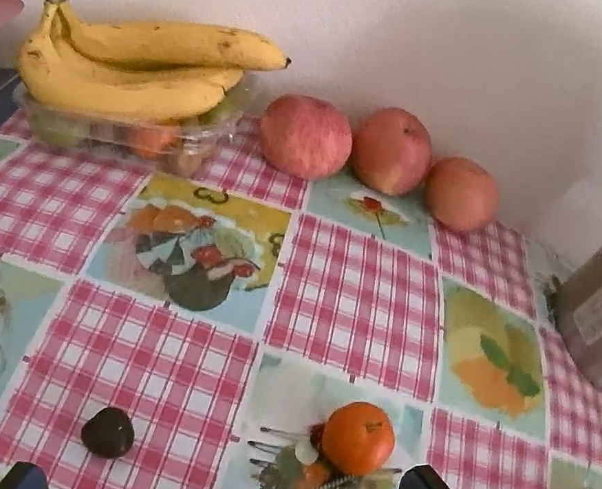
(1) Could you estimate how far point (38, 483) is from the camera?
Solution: Roughly 7.5 centimeters from the viewpoint.
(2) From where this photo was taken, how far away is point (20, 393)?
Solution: Close to 18.3 centimeters.
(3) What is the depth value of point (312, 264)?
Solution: 30.3 centimeters from the camera.
